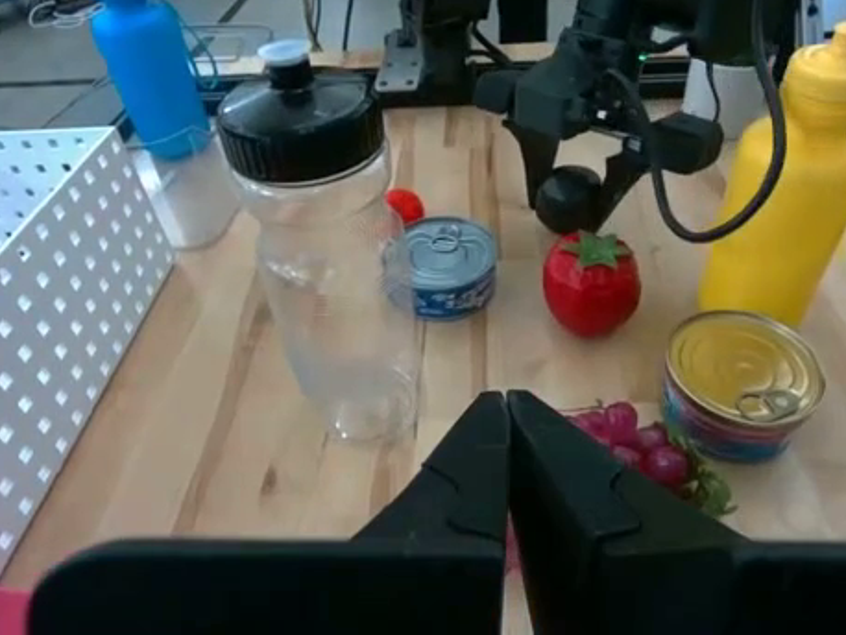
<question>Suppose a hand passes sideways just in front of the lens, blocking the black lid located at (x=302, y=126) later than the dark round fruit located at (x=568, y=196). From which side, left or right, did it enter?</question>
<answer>right</answer>
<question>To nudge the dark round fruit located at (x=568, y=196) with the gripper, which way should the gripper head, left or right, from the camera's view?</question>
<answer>right</answer>
